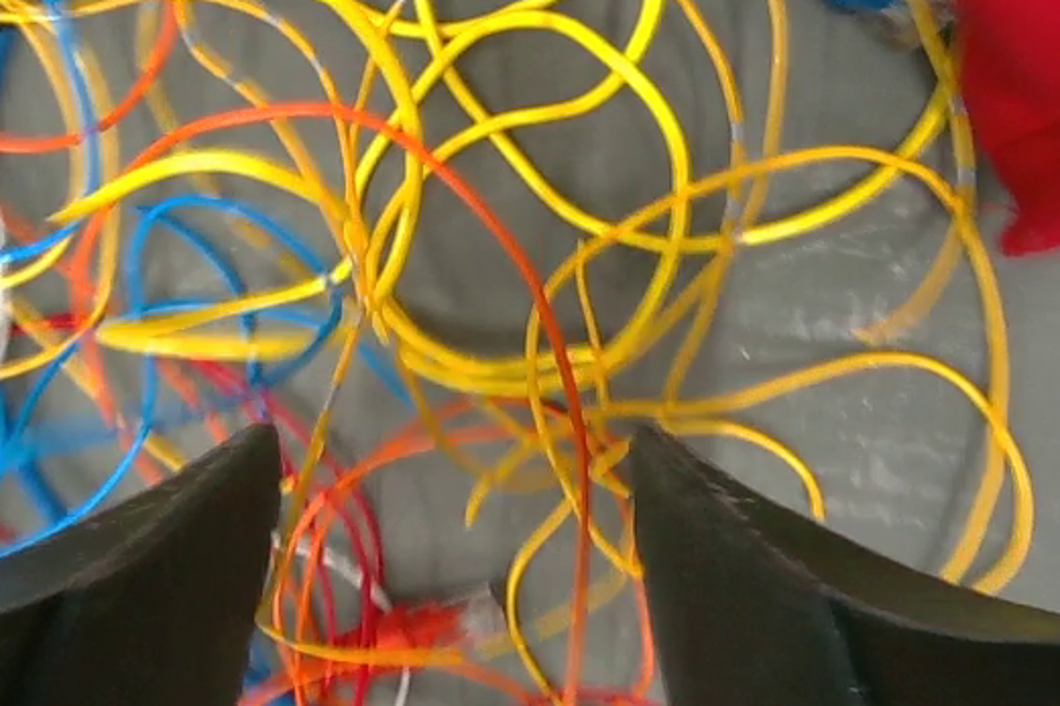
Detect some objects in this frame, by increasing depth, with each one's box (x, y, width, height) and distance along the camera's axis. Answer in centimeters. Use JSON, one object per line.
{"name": "blue cable", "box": [128, 195, 283, 210], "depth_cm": 18.3}
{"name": "red connector", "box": [336, 586, 169, 63], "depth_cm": 19.0}

